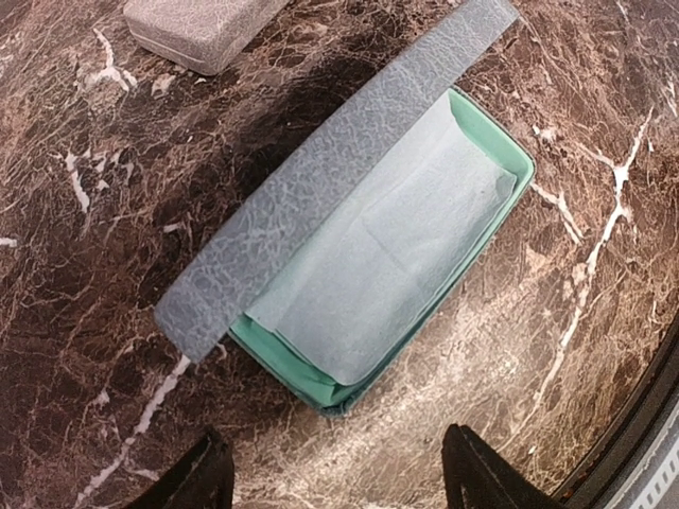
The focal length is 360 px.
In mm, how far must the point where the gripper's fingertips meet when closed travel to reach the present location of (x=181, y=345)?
52

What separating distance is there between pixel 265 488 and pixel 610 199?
261 mm

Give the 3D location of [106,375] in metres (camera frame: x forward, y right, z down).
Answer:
(0.151, -0.111, 0.060)

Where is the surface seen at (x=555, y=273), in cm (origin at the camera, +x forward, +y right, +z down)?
(17.5, 12.4, 0.9)

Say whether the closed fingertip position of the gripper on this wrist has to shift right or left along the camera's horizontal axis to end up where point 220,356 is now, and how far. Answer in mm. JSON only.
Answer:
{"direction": "left", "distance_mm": 53}

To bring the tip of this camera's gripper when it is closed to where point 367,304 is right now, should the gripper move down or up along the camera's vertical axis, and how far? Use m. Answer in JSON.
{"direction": "up", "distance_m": 0.032}

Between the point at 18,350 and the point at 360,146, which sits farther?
the point at 18,350

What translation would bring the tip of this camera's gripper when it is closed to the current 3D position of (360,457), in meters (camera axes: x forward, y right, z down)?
(0.064, 0.012, 0.043)

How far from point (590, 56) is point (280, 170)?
0.273 m

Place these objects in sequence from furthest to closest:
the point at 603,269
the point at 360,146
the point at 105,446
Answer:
the point at 603,269 > the point at 105,446 > the point at 360,146

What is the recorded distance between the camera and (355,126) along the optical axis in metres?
0.086

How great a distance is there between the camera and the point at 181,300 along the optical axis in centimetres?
7.8

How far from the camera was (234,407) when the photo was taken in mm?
155

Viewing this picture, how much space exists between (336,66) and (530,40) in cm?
14.3

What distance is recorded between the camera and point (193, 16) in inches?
5.49

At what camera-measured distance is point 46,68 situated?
166 millimetres

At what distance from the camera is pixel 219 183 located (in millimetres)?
166

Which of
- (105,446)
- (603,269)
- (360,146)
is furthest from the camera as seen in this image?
(603,269)

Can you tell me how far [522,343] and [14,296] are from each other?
28.0cm

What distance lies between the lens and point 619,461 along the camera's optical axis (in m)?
0.165

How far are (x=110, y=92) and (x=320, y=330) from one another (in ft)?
0.574

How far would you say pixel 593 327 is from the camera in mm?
173

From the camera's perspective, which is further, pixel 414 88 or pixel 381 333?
pixel 381 333

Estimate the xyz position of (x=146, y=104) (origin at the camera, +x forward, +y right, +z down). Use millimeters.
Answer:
(168, -99, -82)

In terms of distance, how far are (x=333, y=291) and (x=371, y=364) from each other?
0.037 m

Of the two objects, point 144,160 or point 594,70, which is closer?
point 144,160

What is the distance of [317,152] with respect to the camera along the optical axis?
84mm
